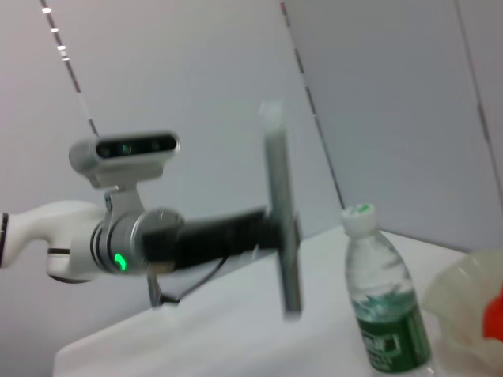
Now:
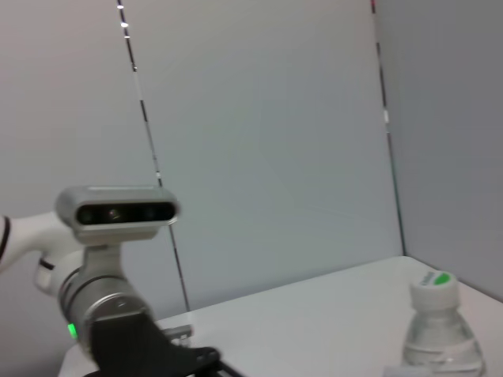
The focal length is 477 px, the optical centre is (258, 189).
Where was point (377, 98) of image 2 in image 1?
[302, 86]
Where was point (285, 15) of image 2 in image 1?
[210, 21]
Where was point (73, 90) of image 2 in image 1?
[20, 110]
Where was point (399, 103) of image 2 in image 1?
[321, 88]
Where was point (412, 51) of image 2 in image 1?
[325, 41]
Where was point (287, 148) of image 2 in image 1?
[229, 141]
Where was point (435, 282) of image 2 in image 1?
[359, 211]
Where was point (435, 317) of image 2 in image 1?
[363, 238]
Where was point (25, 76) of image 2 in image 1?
out of view
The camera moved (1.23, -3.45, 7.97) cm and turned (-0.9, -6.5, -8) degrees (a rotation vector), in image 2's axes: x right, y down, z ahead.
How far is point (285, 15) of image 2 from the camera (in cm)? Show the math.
Same point in image 1: (210, 21)
Lens distortion: small
Without the rotation = (210, 21) rotated by (0.9, 6.5, 8) degrees = (288, 12)
Disparity in x = 288 − 285 = 3 px, too small to triangulate
Depth by eye ≈ 77.9 cm
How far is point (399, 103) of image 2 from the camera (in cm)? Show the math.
Same point in image 1: (321, 88)
Lens distortion: small
Without the rotation = (321, 88) rotated by (0.9, 6.5, 8) degrees = (392, 92)
Disparity in y = 92 − 103 = -11 px
Pixels from centre = 92 − 189 = -97 px
Depth = (focal length × move down − pixels from centre × move ahead) ÷ disparity = (477 × (-3.45) − (-97) × 7.97) ÷ (-11) = (-1645.65 − (-773.09)) ÷ (-11) = -872.56 ÷ (-11) = 79.3 cm
